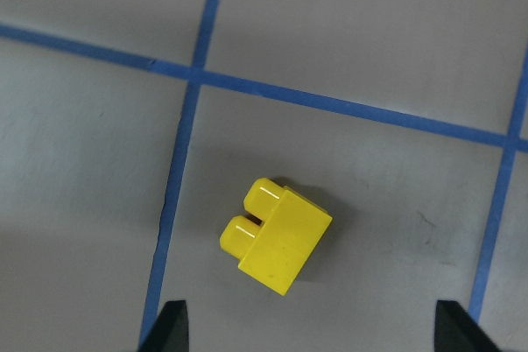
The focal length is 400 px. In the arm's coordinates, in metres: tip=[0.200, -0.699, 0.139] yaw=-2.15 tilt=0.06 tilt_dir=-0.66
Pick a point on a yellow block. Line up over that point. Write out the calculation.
Yellow block: at (271, 249)
Going straight down, the gripper lands at: (300, 242)
Error right in the picture: about -0.020 m
Error up in the picture: about -0.005 m
Picture right, in the arm's axes = (cos(yaw), sin(yaw)) = (cos(-2.15), sin(-2.15)) = (-0.547, -0.837)
Picture up, in the arm's axes = (-sin(yaw), cos(yaw)) = (0.837, -0.547)
Move = error right * picture right + error up * picture up = -0.020 * (-0.547, -0.837) + (-0.005) * (0.837, -0.547) = (0.007, 0.019) m
Target = tip + move = (0.200, -0.699) + (0.007, 0.019) = (0.207, -0.680) m
Distance to move = sqrt(0.007^2 + 0.019^2) = 0.02025 m
Lined up before the move (within 0.02 m)? 0.02025 >= 0.02, so no
